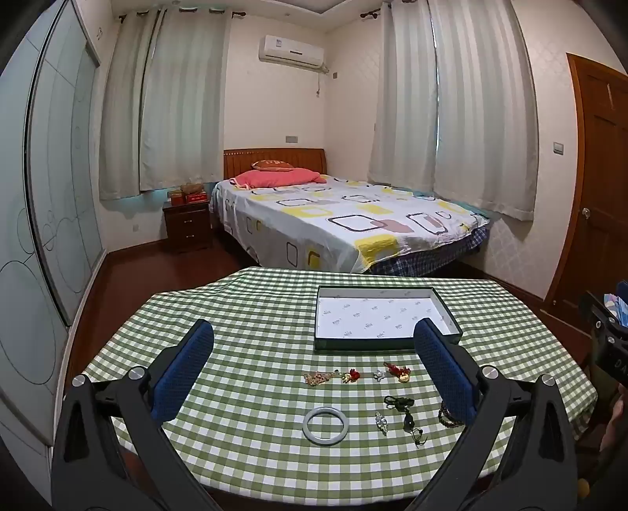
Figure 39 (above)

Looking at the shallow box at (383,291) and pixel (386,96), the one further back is pixel (386,96).
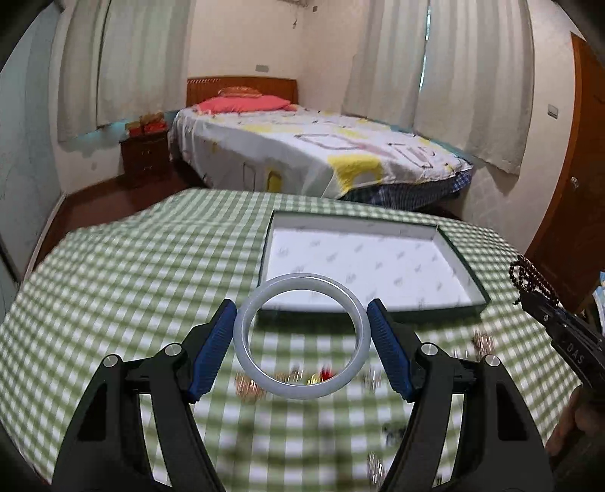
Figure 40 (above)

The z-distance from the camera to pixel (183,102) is 172 cm.
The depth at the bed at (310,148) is 65 cm.
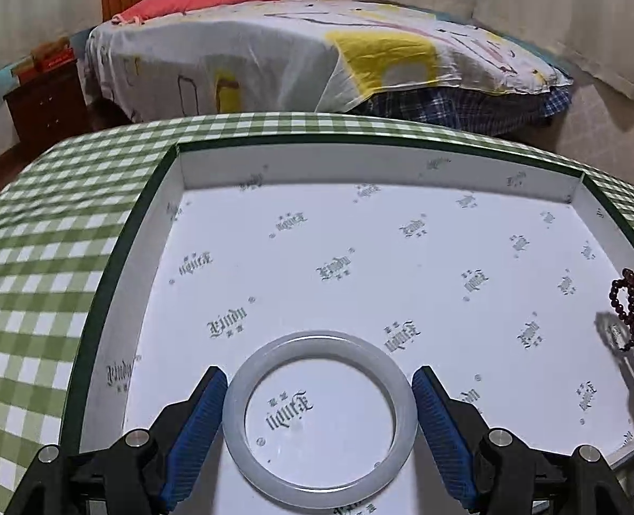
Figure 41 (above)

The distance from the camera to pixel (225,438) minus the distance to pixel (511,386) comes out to -2 cm.
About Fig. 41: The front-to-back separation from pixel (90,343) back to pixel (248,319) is 5 cm.
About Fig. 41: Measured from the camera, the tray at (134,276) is 14 cm away.
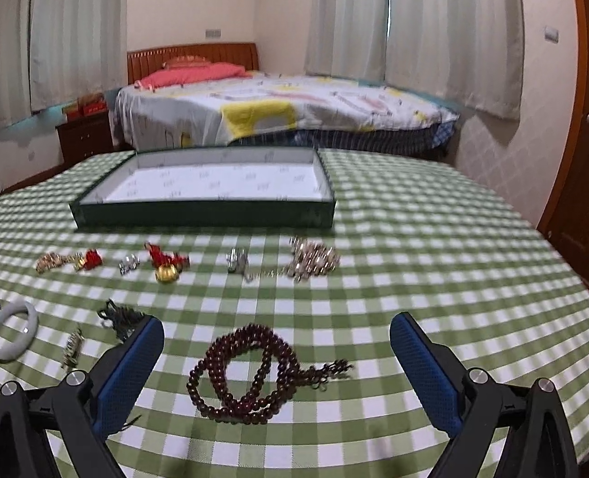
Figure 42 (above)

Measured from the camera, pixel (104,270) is 23 cm away.
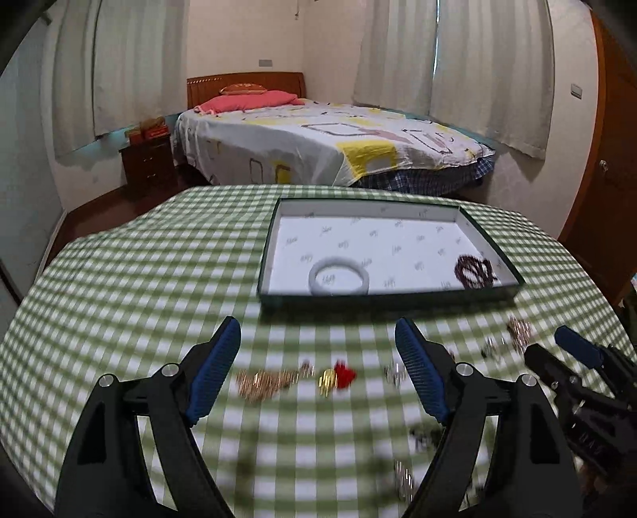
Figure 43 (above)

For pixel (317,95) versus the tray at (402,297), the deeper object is pixel (317,95).
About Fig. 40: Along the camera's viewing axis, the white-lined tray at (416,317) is 25 cm out.
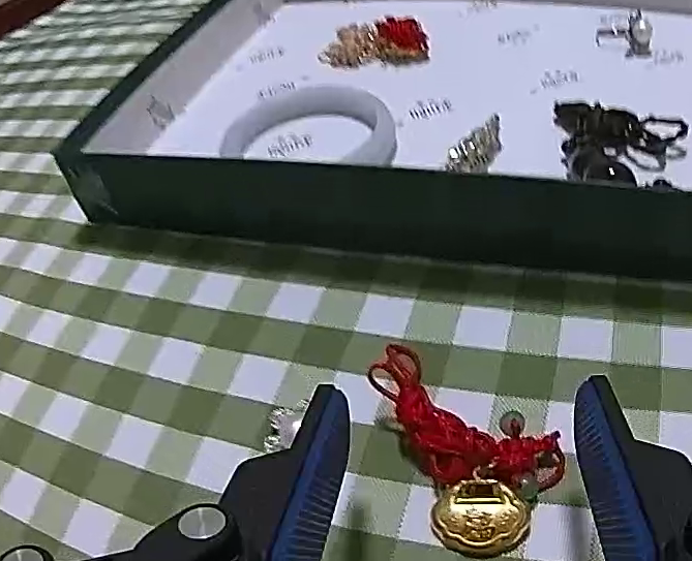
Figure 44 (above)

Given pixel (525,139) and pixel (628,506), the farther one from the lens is pixel (525,139).
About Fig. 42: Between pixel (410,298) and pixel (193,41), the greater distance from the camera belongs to pixel (193,41).
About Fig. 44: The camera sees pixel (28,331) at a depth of 21 cm.
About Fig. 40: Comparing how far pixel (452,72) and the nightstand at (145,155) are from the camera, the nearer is pixel (452,72).
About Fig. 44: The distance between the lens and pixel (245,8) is 33 cm.
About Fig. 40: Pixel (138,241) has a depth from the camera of 35 cm.
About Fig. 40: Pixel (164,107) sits 164 cm from the camera.
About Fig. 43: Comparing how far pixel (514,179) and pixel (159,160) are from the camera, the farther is pixel (159,160).
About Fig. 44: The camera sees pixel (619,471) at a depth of 9 cm.
